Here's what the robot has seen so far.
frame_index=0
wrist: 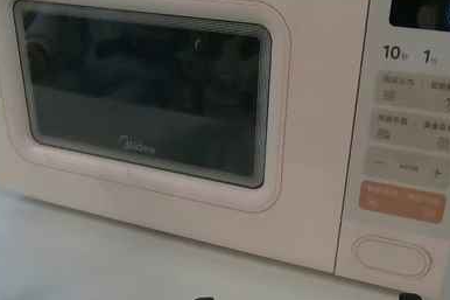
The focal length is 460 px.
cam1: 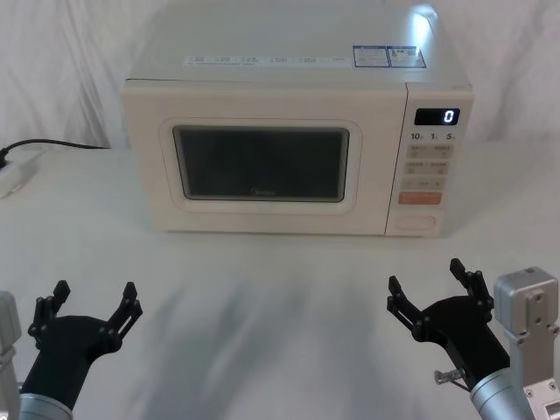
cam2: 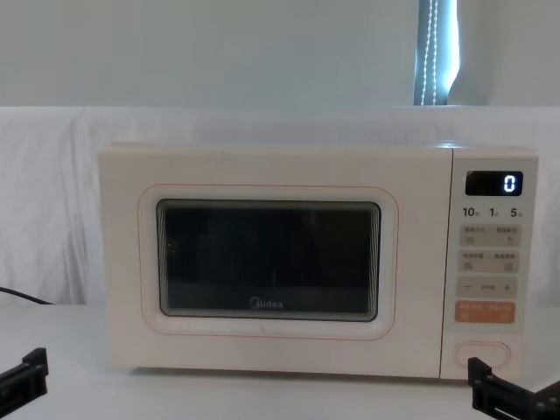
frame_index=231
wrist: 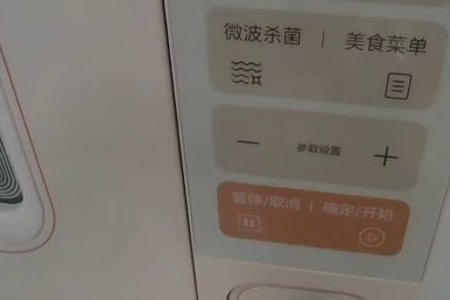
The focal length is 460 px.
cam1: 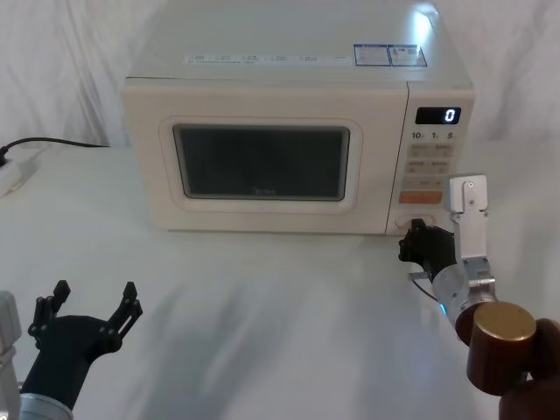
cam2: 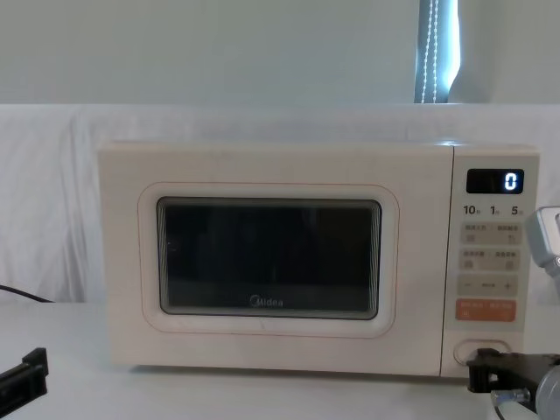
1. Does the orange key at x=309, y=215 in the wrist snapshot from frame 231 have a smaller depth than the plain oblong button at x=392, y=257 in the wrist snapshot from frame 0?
yes
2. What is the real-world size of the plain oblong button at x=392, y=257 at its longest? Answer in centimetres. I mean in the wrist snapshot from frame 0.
5.6 cm
